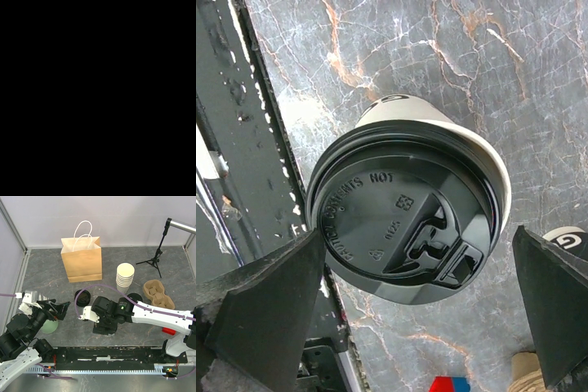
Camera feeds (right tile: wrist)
Camera-to-black lid near [404, 212] range, in centimetres? A rough figure will do. Format: JSON
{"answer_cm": 15}
is the black lid near [404, 212] thinner than 20 cm across
Format: JSON
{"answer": true}
